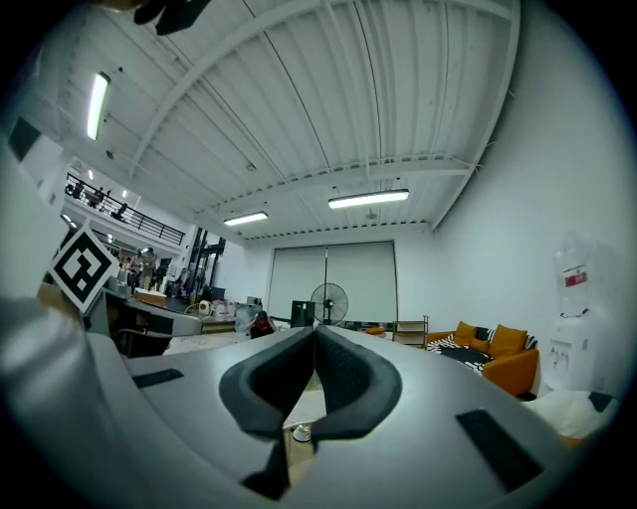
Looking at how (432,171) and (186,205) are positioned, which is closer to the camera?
(432,171)

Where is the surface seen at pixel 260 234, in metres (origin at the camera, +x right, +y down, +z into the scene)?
(-1.706, -0.558, 4.368)

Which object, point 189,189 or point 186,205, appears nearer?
point 189,189

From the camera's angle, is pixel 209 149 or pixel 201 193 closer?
pixel 209 149

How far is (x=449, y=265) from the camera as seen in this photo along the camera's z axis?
2420 millimetres

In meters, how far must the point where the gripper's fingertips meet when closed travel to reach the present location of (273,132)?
2.066

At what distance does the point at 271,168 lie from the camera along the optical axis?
2.015 meters

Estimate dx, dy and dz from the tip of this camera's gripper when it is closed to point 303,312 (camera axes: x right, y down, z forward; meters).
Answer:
(-0.274, 1.174, 2.834)

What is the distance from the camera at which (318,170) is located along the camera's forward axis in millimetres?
2041

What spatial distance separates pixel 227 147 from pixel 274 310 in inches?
155.25

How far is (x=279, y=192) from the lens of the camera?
7.575 ft

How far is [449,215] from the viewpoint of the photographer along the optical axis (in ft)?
7.545

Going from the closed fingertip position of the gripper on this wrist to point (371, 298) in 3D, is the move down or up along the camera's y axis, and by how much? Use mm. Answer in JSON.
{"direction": "down", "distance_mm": 1019}

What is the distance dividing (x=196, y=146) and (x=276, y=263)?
3.524 meters

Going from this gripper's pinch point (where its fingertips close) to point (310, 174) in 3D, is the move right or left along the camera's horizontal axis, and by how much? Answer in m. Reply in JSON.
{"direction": "left", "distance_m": 0.096}

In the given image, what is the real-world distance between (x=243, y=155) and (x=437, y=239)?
13.380 ft

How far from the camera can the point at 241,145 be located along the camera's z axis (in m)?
1.598

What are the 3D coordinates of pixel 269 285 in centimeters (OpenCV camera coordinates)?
(-140.3, 98.2, 427.4)

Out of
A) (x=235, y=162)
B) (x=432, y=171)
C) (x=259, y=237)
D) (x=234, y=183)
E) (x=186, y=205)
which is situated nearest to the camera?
(x=432, y=171)

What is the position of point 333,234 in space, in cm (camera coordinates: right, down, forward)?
(44.4, -48.2, 388.6)

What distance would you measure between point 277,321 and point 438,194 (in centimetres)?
472.0

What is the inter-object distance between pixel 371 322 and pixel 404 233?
221.5 cm

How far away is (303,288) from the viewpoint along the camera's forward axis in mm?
3960

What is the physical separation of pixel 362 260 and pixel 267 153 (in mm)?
3020

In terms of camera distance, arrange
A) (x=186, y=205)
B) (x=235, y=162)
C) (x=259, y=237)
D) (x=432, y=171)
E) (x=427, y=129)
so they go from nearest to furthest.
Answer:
1. (x=427, y=129)
2. (x=432, y=171)
3. (x=235, y=162)
4. (x=186, y=205)
5. (x=259, y=237)

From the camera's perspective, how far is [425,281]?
2782 millimetres

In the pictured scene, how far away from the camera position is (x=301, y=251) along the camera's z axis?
4.322 meters
